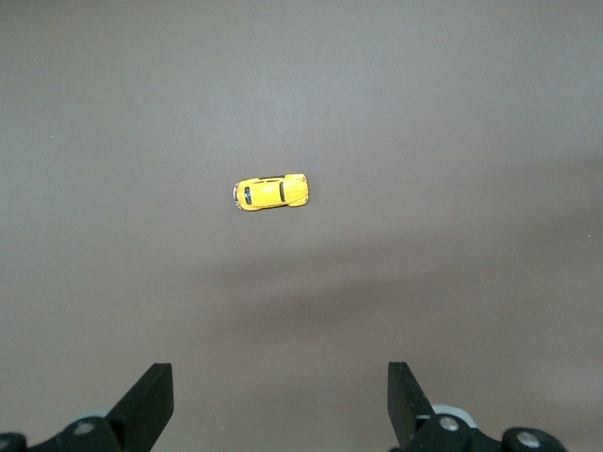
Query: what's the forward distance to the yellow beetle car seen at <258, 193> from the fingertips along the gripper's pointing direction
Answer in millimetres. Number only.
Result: 374
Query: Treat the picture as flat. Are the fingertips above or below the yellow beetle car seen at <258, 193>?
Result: below
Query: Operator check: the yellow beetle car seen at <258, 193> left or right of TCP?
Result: left
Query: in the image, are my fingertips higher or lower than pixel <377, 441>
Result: higher
